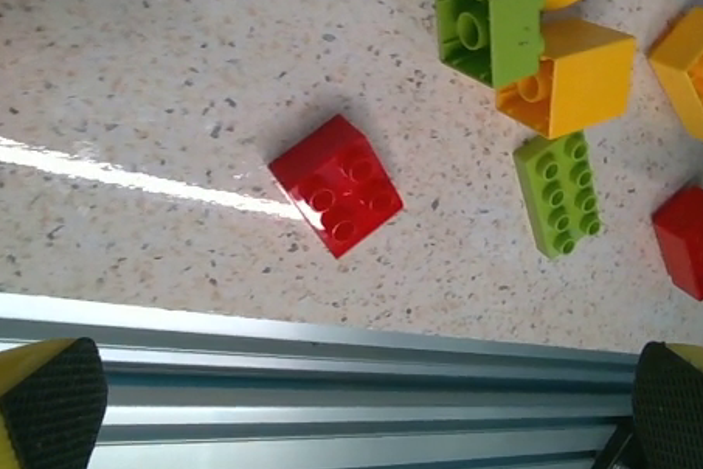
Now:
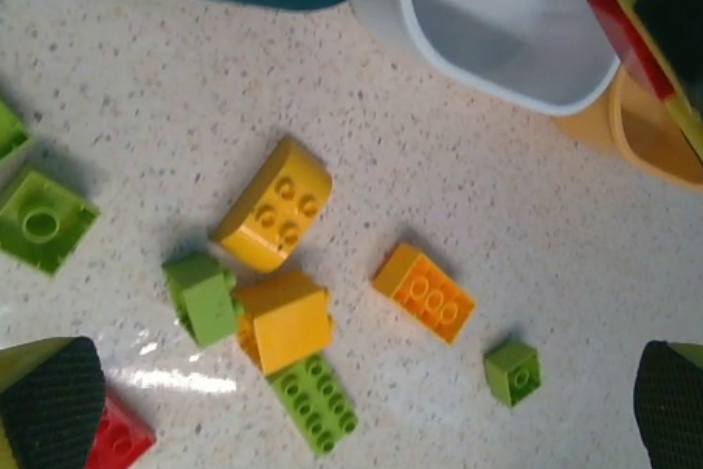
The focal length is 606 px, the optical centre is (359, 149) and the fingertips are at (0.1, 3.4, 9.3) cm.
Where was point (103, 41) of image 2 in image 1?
out of view
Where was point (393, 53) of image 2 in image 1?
out of view
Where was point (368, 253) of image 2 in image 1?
[652, 16]
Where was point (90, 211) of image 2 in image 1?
out of view
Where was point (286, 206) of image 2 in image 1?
out of view
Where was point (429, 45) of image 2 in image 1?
out of view
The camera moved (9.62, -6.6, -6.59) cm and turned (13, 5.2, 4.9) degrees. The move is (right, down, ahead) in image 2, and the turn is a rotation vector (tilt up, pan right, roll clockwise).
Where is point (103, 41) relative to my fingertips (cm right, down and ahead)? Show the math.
Match in image 1: out of view, so can't triangulate
Depth: about 25.3 cm
Right of the camera = (x - centre x) * depth / focal length = (103 - 359) * 25.3 / 606 = -10.7 cm
Down from the camera = (y - centre y) * depth / focal length = (41 - 149) * 25.3 / 606 = -4.5 cm
Offset = (right, down, depth) - fingertips = (-10.7, -4.5, 25.3) - (0.1, 3.4, 9.3) = (-10.8, -7.9, 16.0) cm
Between the fingers? no
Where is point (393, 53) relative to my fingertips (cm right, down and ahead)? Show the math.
Match in image 1: out of view, so can't triangulate
Depth: about 33.4 cm
Right of the camera = (x - centre x) * depth / focal length = (393 - 359) * 33.4 / 606 = 1.9 cm
Down from the camera = (y - centre y) * depth / focal length = (53 - 149) * 33.4 / 606 = -5.3 cm
Offset = (right, down, depth) - fingertips = (1.9, -5.3, 33.4) - (0.1, 3.4, 9.3) = (1.8, -8.7, 24.1) cm
Between the fingers? no
